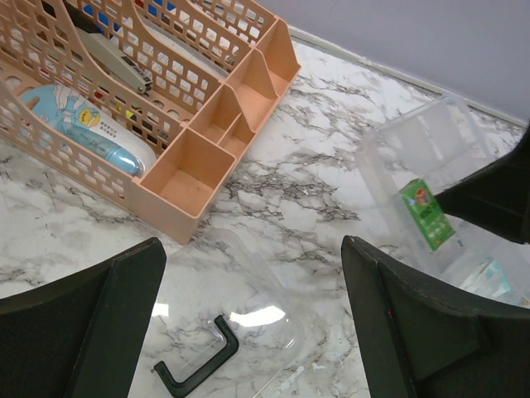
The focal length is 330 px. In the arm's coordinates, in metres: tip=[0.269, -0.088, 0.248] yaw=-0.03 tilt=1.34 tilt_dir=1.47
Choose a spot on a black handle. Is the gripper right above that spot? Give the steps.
Black handle: pixel (194, 379)
Going straight down, the gripper lands at: (188, 312)
Offset right in the picture ≈ 0.009 m
Offset up in the picture ≈ -0.063 m
Picture right, in the arm's axes = (cos(yaw), sin(yaw)) = (cos(-0.03), sin(-0.03)) = (1.000, -0.030)
Picture up, in the arm's axes = (-sin(yaw), cos(yaw)) = (0.030, 1.000)
Move = offset right × picture right + offset up × picture up = 0.009 × (1.000, -0.030) + (-0.063) × (0.030, 1.000) = (0.007, -0.063) m
Target = tip + move = (0.269, -0.088) + (0.007, -0.063) = (0.276, -0.151) m
Length of the move = √(0.007² + (-0.063)²) = 0.063 m
Lined up (within 0.02 m)? 0.063 ≥ 0.02, so no
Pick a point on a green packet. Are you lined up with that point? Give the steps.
Green packet: pixel (429, 217)
Going straight down, the gripper lands at: (188, 312)
Offset right in the picture ≈ 0.173 m
Offset up in the picture ≈ 0.061 m
Picture right, in the arm's axes = (cos(yaw), sin(yaw)) = (cos(-0.03), sin(-0.03)) = (1.000, -0.030)
Picture up, in the arm's axes = (-sin(yaw), cos(yaw)) = (0.030, 1.000)
Move = offset right × picture right + offset up × picture up = 0.173 × (1.000, -0.030) + 0.061 × (0.030, 1.000) = (0.175, 0.056) m
Target = tip + move = (0.269, -0.088) + (0.175, 0.056) = (0.444, -0.032) m
Length of the move = √(0.175² + 0.056²) = 0.184 m
Lined up (within 0.02 m)? 0.184 ≥ 0.02, so no
